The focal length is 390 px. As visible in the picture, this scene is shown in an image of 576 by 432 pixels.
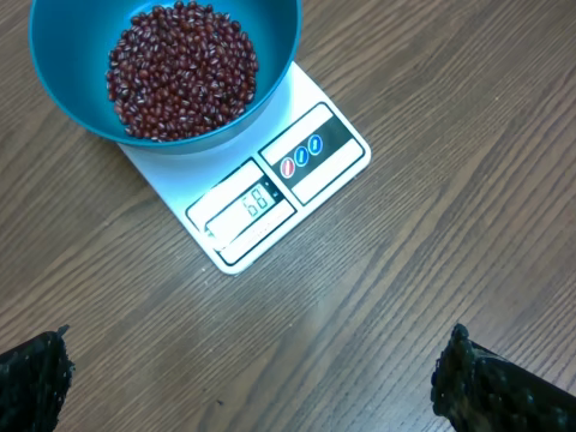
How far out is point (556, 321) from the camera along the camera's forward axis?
31.3 cm

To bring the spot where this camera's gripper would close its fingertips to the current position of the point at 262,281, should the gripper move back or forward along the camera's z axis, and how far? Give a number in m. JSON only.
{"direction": "forward", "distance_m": 0.209}

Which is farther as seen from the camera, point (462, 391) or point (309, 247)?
point (309, 247)

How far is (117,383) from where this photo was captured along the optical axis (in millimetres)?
283

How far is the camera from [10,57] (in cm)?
32.9

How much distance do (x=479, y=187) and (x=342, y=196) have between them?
4.44 inches

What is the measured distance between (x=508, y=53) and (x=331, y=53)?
0.156 metres

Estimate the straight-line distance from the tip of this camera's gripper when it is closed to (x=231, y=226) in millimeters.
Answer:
204

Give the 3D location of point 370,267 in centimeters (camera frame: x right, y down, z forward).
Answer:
(6.4, 4.0, 31.2)

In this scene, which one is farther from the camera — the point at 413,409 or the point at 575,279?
the point at 575,279

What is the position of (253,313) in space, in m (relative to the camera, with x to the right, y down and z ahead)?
(-0.027, 0.075, 0.299)

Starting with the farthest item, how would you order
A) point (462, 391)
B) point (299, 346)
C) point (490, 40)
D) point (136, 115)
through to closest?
point (490, 40) → point (299, 346) → point (136, 115) → point (462, 391)

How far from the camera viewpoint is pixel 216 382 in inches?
11.33

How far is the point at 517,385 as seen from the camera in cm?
7.2

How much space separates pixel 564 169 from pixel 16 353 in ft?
1.287

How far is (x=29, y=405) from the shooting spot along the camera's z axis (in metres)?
0.077

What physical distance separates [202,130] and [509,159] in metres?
0.253

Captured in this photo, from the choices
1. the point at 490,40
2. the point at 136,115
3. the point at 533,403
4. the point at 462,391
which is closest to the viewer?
the point at 533,403

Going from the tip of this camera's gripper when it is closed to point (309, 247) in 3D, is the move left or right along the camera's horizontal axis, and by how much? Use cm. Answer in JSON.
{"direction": "right", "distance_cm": 2.4}

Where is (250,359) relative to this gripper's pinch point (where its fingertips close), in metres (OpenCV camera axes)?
(-0.021, 0.074, 0.198)

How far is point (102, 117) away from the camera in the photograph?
26.2cm

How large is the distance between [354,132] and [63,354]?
268 mm

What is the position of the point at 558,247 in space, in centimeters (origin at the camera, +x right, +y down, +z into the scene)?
(21.5, 2.5, 32.4)

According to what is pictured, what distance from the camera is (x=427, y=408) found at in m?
0.295

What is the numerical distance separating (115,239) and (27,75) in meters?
0.173

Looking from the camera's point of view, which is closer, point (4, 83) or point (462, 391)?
point (462, 391)

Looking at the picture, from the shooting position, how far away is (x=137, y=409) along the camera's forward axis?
0.920 ft
